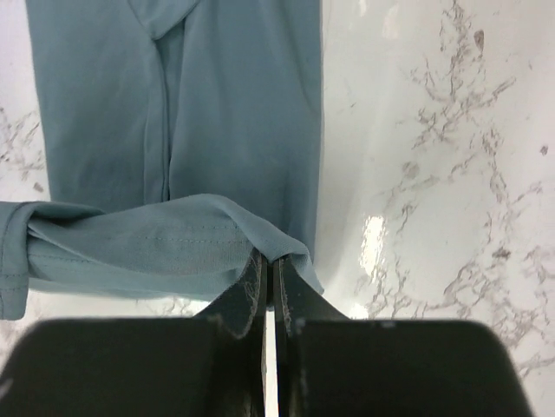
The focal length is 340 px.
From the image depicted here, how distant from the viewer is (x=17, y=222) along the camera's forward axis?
157 millimetres

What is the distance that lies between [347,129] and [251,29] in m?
0.111

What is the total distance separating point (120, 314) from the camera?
0.307m

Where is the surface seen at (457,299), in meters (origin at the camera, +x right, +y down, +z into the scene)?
(0.145, 0.072, 0.268)

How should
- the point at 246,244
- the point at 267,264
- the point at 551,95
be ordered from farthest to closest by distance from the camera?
the point at 551,95, the point at 246,244, the point at 267,264

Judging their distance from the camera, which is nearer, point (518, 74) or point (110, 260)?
point (110, 260)

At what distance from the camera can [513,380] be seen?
3.1 centimetres

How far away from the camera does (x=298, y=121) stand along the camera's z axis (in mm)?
270

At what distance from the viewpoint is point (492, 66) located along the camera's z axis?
249 mm

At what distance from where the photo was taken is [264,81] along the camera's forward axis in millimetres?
271

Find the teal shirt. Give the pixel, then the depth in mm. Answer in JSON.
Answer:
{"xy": [174, 104], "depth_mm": 284}

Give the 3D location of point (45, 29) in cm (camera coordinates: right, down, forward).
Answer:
(-19.9, -15.6, 29.0)

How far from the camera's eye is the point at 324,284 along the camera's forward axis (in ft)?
0.921

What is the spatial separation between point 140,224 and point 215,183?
0.111 metres

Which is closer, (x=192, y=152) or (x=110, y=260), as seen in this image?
(x=110, y=260)

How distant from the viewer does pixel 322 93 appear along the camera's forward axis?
0.874 feet

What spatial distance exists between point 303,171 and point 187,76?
0.124 meters

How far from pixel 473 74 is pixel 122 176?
0.293m
